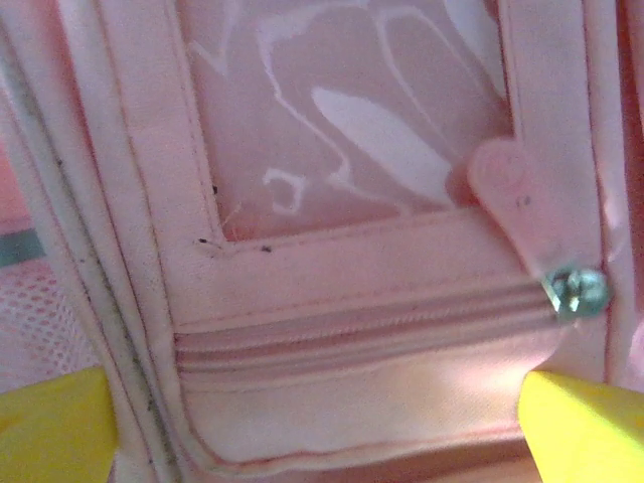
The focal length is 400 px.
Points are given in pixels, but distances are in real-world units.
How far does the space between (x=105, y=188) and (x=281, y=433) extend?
6.6 centimetres

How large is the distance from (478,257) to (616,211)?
0.033 m

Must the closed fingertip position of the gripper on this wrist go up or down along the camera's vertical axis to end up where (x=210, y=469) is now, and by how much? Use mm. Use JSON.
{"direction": "down", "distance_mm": 20}

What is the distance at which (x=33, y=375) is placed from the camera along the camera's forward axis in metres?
0.095

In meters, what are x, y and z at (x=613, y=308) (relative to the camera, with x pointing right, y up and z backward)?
(0.069, -0.015, -0.093)

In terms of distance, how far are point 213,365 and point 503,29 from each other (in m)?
0.094

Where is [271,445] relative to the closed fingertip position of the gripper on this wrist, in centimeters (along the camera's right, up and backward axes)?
(-1.3, -1.4, -0.1)

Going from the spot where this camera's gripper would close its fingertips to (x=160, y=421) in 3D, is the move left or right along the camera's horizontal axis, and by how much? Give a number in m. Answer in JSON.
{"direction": "left", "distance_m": 0.039}

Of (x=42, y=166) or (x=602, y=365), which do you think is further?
(x=602, y=365)

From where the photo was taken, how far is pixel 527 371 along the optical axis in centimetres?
9.4

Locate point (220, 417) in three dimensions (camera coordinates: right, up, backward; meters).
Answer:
(-0.023, -0.040, -0.091)

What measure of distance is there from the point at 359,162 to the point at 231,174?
0.094ft

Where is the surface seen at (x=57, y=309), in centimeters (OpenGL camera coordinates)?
(-6.3, -1.6, -9.4)

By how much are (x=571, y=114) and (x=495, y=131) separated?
1.5 cm

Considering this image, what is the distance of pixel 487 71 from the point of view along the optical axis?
0.086 metres

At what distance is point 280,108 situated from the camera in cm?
8.7

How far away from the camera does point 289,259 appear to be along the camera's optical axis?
0.288ft

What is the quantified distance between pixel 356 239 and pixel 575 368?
6.2cm

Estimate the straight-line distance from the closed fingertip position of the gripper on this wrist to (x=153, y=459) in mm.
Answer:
45

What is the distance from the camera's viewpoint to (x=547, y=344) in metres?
0.092

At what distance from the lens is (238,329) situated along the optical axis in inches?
3.43

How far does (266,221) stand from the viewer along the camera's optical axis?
0.298 feet

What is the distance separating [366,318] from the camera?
0.289 feet

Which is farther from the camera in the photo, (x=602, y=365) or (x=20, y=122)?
(x=602, y=365)
